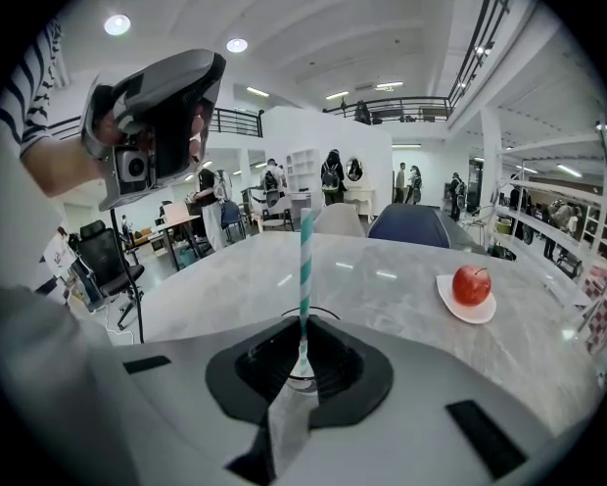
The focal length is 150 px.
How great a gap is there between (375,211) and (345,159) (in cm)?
157.0

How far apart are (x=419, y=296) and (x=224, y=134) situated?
16.874 ft

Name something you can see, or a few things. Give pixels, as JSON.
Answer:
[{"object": "teal-and-white striped straw", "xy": [305, 266]}, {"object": "clear glass cup", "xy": [331, 315]}]

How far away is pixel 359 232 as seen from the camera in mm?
942

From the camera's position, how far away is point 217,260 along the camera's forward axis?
0.518 m

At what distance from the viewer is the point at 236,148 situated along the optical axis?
12.294 feet

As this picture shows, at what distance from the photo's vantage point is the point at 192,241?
1926 millimetres

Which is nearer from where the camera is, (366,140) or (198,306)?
(198,306)

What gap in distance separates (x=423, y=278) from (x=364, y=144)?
152.64 inches

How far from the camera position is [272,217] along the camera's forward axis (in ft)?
8.556

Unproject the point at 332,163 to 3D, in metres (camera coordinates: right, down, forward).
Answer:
(0.561, -1.560, 2.620)

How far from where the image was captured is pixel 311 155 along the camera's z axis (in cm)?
360.5

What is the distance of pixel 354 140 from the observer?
3078 mm

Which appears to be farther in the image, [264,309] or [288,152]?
[288,152]

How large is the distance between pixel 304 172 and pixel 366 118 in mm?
3083

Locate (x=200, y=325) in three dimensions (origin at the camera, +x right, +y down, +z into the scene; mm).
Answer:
(-211, 169, 241)

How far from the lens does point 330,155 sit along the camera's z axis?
2660mm

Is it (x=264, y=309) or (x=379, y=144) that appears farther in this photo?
(x=379, y=144)
